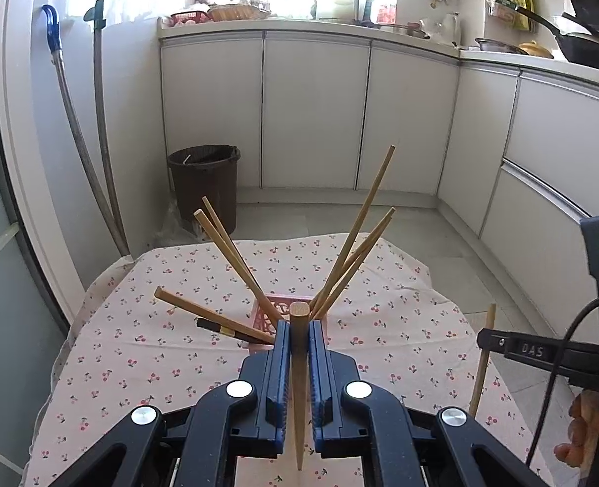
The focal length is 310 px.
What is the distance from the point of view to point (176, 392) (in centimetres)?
31.3

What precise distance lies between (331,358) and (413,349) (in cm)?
34.2

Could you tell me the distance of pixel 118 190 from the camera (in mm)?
770

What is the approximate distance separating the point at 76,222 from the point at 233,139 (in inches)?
28.88

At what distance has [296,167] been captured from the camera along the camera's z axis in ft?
4.05

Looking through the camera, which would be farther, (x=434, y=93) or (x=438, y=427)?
(x=434, y=93)

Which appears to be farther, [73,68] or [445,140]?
[445,140]

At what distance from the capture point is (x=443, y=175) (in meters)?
1.26

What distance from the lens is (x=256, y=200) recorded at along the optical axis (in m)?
1.31

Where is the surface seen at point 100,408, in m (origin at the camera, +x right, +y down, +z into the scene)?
(-0.241, 0.196, 0.271)

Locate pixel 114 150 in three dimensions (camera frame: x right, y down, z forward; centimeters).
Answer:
(-52.2, -26.7, 72.3)

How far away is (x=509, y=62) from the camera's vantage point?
2.255ft

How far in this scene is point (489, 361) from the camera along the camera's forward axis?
35.7 centimetres

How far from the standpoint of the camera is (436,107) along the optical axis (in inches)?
43.46

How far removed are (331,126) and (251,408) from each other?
119.2 cm

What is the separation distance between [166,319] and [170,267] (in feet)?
0.43

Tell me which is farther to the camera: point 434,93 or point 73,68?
point 434,93

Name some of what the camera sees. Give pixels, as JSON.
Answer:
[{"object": "chopstick", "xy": [298, 378]}]
